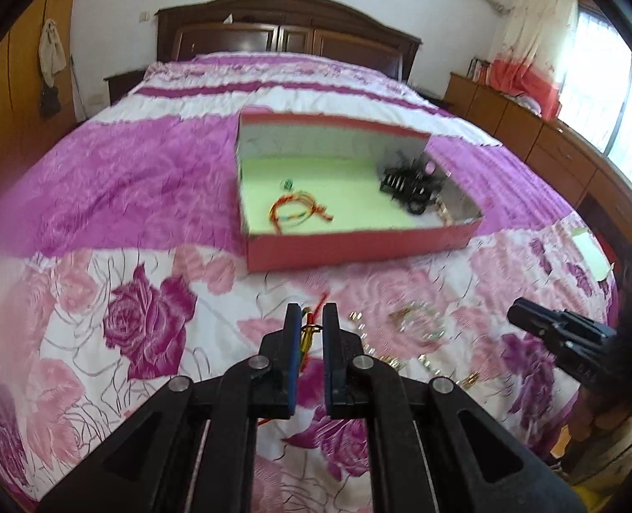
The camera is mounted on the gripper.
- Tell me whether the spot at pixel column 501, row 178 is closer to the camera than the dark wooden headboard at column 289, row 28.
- yes
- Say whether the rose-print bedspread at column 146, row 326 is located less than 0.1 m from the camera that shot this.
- no
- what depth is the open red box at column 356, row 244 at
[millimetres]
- 216 mm
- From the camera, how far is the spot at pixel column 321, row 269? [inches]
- 9.1 in
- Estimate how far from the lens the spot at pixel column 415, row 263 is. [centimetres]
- 25.8 cm
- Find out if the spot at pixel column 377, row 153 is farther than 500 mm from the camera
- no
